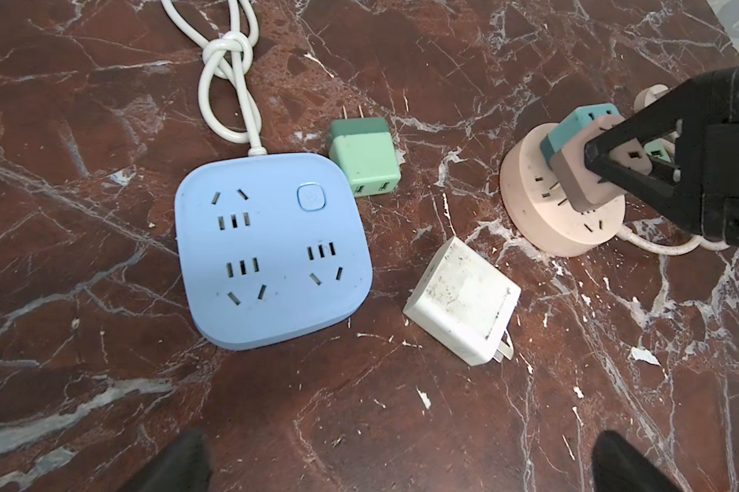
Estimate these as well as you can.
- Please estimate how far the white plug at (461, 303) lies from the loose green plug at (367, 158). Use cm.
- 10.7 cm
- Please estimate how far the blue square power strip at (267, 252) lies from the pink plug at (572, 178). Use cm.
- 19.1 cm
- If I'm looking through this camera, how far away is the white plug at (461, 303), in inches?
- 9.9 in
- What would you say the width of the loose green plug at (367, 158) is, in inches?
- 1.7 in
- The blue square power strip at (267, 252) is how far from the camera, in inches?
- 8.7 in
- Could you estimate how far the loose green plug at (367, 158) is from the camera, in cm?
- 27.1 cm
